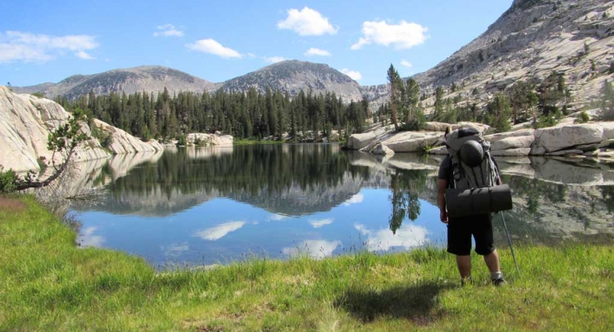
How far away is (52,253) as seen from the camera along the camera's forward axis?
1093cm

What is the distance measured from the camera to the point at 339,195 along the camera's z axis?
1153 inches

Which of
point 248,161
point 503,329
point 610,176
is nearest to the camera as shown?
point 503,329

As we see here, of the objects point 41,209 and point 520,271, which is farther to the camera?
point 41,209

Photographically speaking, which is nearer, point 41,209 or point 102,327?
point 102,327

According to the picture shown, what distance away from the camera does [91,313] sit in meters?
6.46

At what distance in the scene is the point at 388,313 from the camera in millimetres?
5996

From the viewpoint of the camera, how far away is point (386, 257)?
9648 millimetres

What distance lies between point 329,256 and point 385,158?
50641 mm

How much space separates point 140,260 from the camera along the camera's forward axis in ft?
39.1

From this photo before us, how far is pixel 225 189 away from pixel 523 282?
28261 mm

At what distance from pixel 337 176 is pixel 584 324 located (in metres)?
35.2

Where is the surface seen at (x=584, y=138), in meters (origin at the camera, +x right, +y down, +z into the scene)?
(33.64, -3.35, 46.81)

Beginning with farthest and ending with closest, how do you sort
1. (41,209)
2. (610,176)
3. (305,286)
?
(610,176) → (41,209) → (305,286)

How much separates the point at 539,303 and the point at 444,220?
1904mm

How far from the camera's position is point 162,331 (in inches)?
217

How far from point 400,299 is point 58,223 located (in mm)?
15382

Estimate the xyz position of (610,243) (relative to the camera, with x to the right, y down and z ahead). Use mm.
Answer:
(10155, 2576, 12930)

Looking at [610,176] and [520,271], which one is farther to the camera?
[610,176]

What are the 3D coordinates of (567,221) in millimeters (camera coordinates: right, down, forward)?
(11609, 2476, 17203)

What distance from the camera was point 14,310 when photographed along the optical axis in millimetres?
6512

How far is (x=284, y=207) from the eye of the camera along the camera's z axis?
2469 centimetres

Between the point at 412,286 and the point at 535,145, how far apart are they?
5465 centimetres
